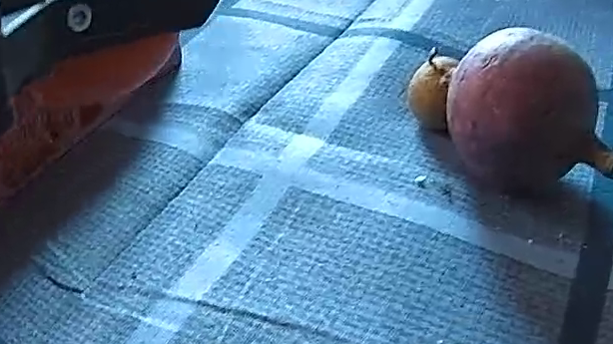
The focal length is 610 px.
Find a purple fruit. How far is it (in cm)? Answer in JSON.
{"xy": [521, 96], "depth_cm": 16.4}
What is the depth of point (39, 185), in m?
0.214
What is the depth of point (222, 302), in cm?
16.8
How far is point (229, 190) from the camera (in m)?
0.202
